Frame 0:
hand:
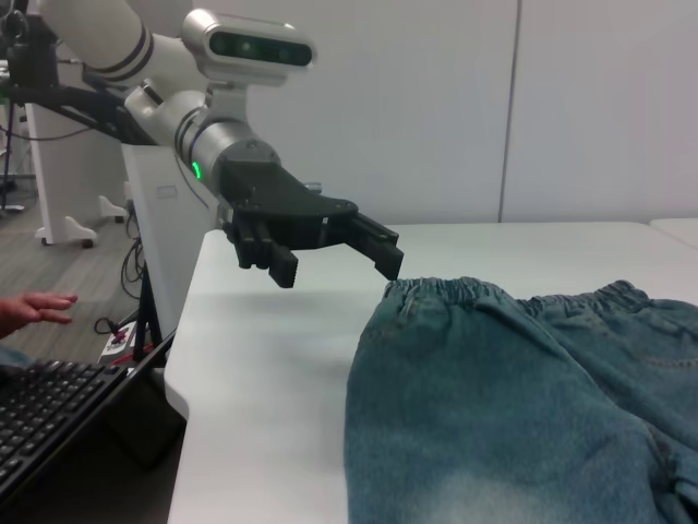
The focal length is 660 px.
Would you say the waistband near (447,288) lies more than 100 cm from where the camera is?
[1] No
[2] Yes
1
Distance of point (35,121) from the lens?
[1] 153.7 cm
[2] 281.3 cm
2
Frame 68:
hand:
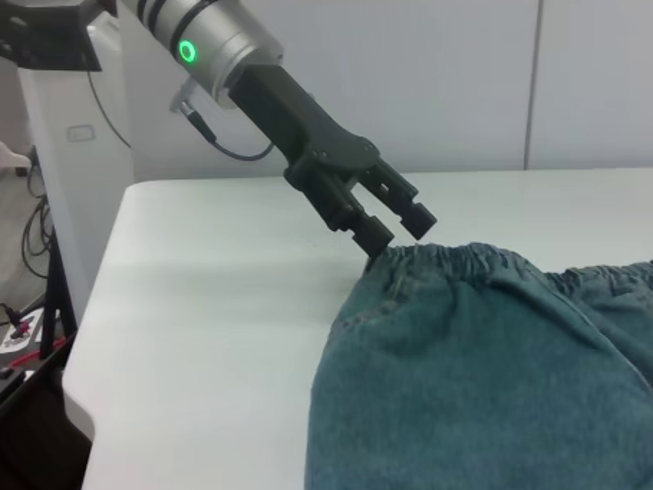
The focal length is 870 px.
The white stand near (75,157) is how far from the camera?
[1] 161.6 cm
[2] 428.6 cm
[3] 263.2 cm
1
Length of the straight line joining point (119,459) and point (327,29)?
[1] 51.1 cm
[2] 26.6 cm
1
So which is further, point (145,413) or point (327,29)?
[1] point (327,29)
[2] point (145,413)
1
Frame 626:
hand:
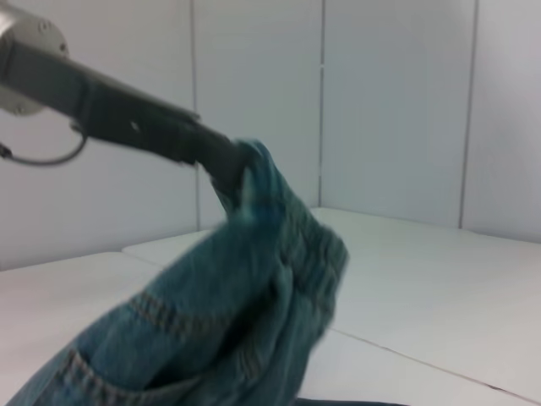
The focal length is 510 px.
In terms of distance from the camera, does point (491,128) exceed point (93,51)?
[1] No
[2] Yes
2
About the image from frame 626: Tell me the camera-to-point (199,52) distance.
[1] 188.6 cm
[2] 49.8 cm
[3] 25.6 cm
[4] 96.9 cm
4
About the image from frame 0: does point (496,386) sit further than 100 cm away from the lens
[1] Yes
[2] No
2
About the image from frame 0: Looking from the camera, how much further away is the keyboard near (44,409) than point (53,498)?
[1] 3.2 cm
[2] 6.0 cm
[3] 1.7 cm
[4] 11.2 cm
4
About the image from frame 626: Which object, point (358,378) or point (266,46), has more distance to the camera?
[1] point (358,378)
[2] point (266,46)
2
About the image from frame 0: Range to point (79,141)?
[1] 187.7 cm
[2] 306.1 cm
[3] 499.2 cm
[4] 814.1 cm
2
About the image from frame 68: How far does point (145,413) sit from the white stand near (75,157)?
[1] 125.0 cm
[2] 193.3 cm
1
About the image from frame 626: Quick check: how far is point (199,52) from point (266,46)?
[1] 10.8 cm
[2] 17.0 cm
2
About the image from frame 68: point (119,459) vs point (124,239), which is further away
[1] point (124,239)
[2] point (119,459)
1
